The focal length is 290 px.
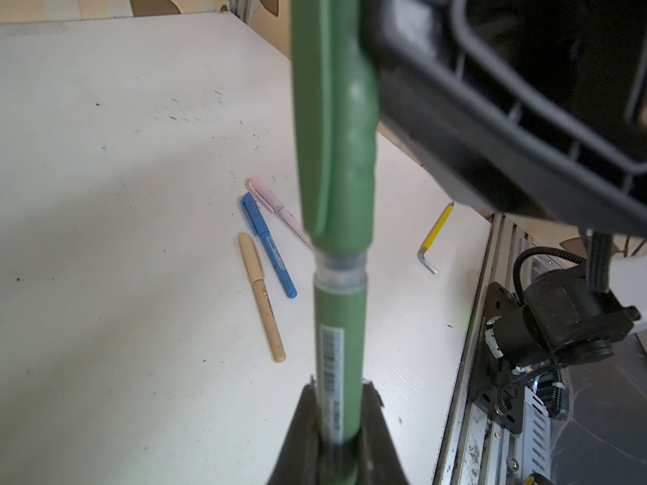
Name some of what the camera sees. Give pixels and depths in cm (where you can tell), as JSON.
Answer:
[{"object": "green pen cap", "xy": [335, 137]}, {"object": "yellow hex key", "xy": [432, 236], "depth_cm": 45.9}, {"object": "dark green pen", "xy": [337, 337], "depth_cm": 6.3}]

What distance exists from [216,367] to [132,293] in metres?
0.099

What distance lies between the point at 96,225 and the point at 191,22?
45.4 centimetres

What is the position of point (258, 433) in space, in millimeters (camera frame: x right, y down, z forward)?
(-53, 150, 246)

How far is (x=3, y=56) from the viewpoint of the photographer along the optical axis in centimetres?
35.8

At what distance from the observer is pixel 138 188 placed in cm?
32.7

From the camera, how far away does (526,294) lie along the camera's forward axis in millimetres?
319

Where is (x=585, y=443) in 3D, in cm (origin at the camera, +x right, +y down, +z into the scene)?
(33.7, 24.1, 35.3)

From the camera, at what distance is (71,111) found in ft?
1.145

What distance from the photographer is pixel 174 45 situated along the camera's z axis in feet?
1.613

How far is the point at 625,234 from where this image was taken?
0.063 metres

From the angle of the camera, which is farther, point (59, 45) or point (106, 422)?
point (59, 45)

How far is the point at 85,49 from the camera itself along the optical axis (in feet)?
1.350

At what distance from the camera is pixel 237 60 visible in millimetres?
539

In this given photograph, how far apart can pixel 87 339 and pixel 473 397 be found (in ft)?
1.265

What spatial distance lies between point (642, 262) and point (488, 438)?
235 millimetres

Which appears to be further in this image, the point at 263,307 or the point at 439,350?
the point at 439,350

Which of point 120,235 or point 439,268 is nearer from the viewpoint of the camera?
point 120,235
